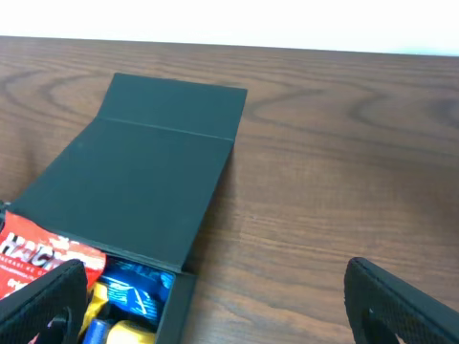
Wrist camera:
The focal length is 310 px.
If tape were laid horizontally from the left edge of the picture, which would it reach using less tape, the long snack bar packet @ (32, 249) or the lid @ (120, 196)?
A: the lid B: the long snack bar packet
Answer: B
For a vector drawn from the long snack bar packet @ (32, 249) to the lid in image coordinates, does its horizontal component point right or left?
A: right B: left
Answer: A
